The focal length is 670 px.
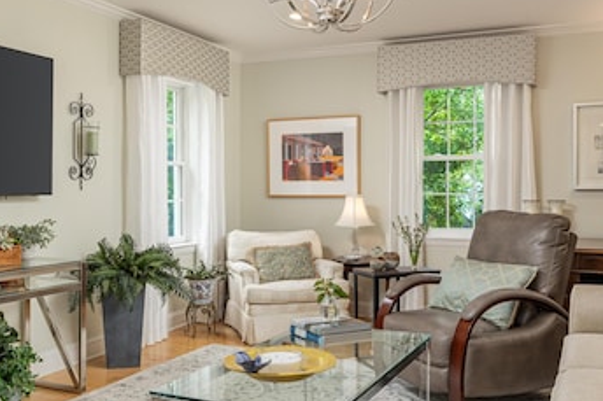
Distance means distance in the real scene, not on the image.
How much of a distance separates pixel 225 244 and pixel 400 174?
1.63m

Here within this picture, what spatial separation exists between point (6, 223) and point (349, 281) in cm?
261

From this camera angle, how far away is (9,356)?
333 centimetres

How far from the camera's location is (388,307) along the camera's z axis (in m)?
3.82

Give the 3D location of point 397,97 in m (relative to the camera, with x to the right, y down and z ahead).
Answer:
(0.80, -0.87, 5.67)

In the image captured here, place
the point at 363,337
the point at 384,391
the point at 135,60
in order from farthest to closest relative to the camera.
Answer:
the point at 135,60, the point at 384,391, the point at 363,337

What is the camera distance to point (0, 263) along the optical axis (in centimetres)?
342

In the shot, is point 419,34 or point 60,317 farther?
point 419,34

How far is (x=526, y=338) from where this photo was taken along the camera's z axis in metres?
3.38

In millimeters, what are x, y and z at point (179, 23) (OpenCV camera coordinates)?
(-921, -1337, 5068)

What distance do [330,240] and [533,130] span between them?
194 cm

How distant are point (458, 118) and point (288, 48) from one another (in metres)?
1.60

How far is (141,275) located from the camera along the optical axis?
13.9 ft

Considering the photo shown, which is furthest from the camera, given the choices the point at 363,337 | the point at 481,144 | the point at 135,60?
the point at 481,144

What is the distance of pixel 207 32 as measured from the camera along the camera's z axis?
5.35 m

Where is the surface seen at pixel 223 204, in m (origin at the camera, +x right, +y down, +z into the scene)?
(-0.68, 0.03, 5.87)

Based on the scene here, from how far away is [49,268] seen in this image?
3572 mm

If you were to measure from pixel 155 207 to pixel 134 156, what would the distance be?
40 centimetres

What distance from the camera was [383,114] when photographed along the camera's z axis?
5774 mm

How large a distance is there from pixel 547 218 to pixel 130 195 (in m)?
2.78

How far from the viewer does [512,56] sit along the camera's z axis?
5205 mm

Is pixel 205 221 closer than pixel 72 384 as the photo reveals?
No

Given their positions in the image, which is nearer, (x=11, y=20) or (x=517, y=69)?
(x=11, y=20)
